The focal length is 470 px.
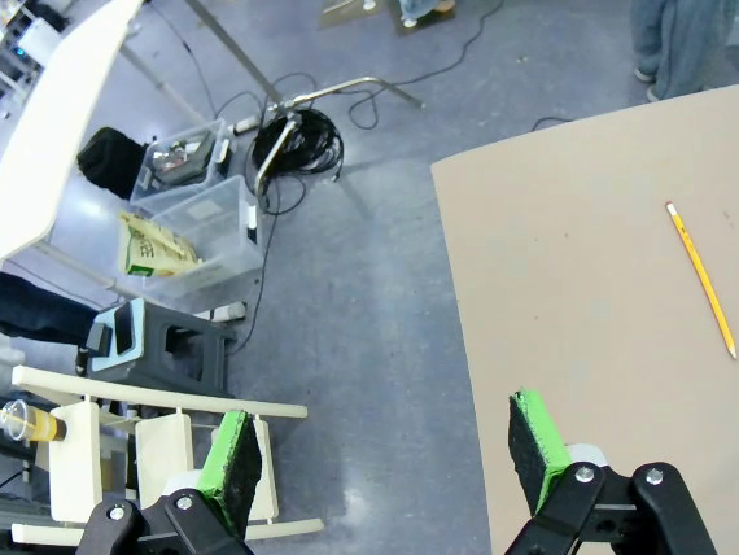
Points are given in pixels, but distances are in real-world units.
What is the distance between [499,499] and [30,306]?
5.820ft

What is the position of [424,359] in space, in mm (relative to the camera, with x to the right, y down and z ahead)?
(173, 257, 1450)

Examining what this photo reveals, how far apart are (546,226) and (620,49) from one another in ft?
5.13

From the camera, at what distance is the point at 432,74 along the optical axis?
1.84 m

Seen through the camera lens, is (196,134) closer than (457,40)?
No

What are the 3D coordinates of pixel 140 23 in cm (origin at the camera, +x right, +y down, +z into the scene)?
(-213.5, -239.2, 360.0)

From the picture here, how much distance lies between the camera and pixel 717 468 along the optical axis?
326 millimetres

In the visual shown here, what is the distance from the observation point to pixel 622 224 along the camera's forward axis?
0.45 metres

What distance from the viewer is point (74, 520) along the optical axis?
34.77 inches

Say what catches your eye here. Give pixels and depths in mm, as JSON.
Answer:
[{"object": "floor", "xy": [337, 292], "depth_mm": 1658}, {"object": "yellow pencil", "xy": [699, 279], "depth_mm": 397}]

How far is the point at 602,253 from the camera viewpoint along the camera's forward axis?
45.0cm

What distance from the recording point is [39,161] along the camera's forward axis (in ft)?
3.98

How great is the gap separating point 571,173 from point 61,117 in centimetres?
152.2

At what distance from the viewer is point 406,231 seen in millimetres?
1631

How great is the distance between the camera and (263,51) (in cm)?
242.4

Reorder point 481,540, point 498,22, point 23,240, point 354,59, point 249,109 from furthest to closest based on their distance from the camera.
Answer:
point 249,109 > point 354,59 > point 498,22 > point 481,540 > point 23,240

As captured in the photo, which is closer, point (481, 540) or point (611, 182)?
point (611, 182)

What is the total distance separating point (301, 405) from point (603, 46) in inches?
70.95
